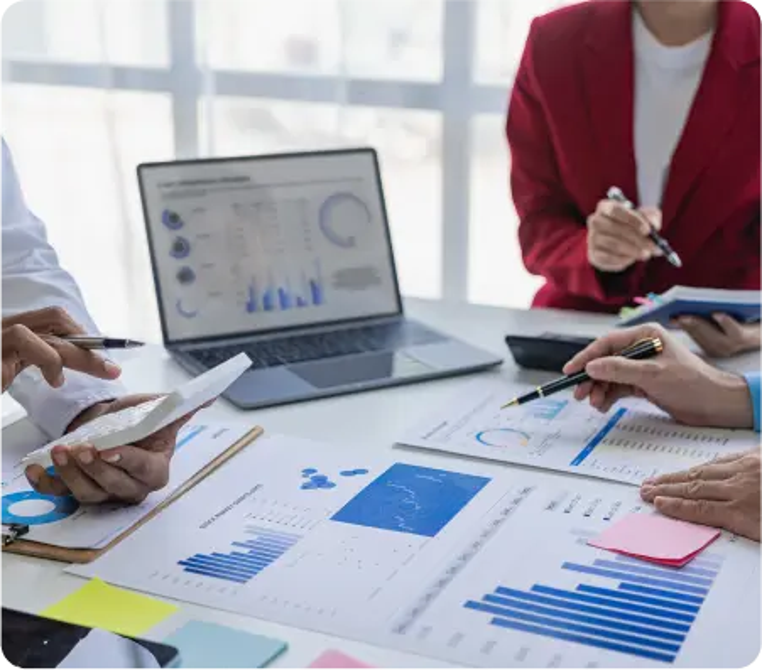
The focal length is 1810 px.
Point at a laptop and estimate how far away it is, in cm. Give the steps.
Position in the image: (288, 277)
Edges: (139, 179), (470, 372)
Size in pixels = √((470 - 139)² + (372 - 179)²) = 383 px
True size ≈ 37.7 cm
Depth = focal length × true size / size in pixels = 1810 × 37.7 / 383 = 178.2 cm
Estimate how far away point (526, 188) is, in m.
2.108
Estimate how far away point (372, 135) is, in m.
2.649
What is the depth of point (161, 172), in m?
1.766
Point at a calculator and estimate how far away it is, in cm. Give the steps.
Position in the image: (146, 414)
Edges: (21, 466), (250, 365)
Size in pixels = √((250 - 21)² + (466 - 365)²) = 250 px
True size ≈ 18.7 cm
Depth = focal length × true size / size in pixels = 1810 × 18.7 / 250 = 135.4 cm
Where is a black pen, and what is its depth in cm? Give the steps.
Position in the image: (583, 377)
Edges: (502, 407), (661, 341)
Size in pixels = √((661 - 502)² + (407 - 341)²) = 172 px
True size ≈ 14.9 cm
Depth = focal length × true size / size in pixels = 1810 × 14.9 / 172 = 156.8 cm
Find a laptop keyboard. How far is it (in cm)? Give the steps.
Position in the image: (323, 345)
Edges: (191, 355), (438, 335)
Size in pixels = √((438 - 191)² + (355 - 335)²) = 248 px
True size ≈ 23.9 cm
Depth = focal length × true size / size in pixels = 1810 × 23.9 / 248 = 174.4 cm
